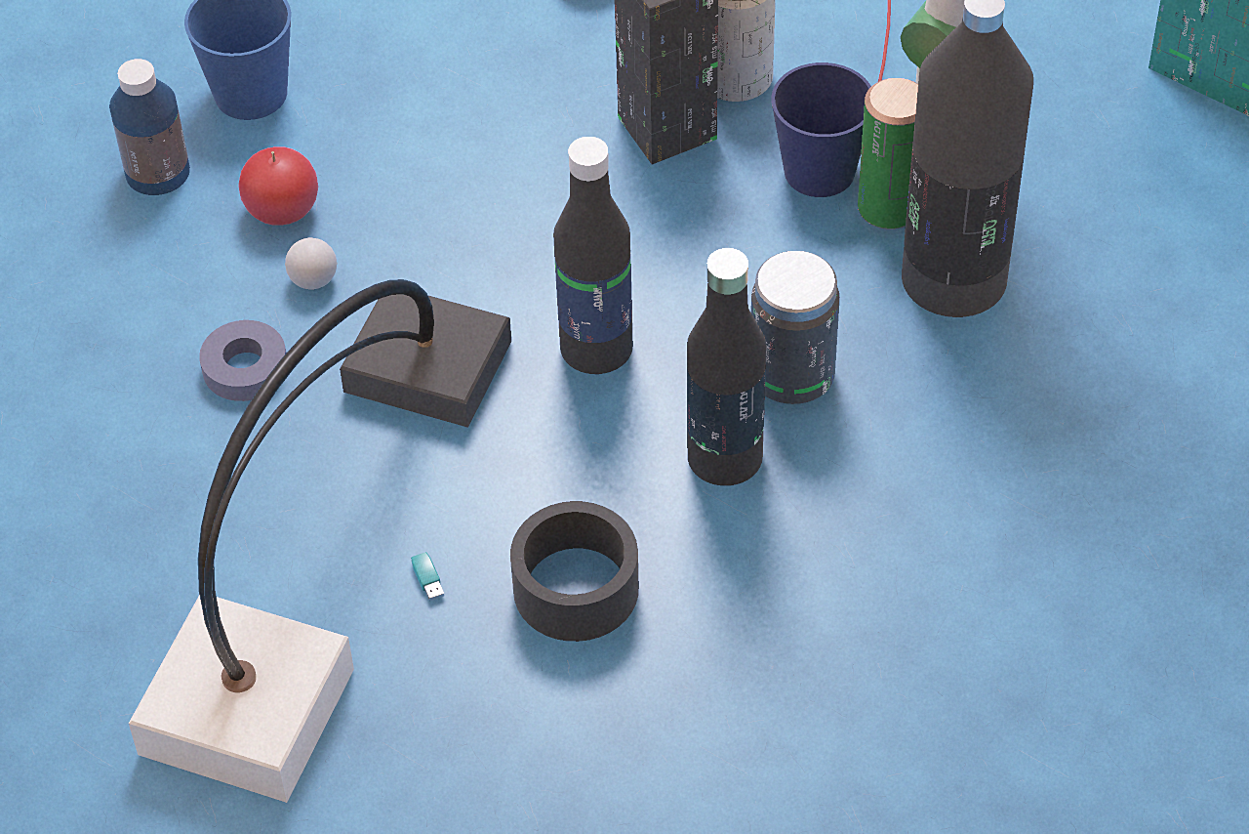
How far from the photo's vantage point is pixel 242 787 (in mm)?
2050

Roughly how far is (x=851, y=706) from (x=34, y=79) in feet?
3.153

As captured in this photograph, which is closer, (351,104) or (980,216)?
(980,216)

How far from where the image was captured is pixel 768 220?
7.827 feet

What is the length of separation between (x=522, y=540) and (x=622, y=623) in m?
0.099

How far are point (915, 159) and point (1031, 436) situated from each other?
0.239 meters

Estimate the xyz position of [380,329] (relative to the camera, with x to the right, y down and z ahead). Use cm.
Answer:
(-19.8, -7.1, 227.5)

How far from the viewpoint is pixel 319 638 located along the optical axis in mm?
2076

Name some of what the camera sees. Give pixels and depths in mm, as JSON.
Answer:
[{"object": "cup", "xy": [820, 126], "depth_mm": 2419}]

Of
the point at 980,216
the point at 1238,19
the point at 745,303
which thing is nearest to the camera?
the point at 745,303

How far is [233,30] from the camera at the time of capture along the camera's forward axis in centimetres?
247.5

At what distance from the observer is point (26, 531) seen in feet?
7.216

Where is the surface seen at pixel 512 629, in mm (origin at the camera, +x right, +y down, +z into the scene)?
(-85, 161, 2134)

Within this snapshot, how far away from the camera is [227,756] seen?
2.019 meters

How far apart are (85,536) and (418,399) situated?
282mm

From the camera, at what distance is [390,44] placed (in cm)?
252.5

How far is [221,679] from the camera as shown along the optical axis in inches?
80.91

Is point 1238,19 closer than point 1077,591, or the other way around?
point 1077,591
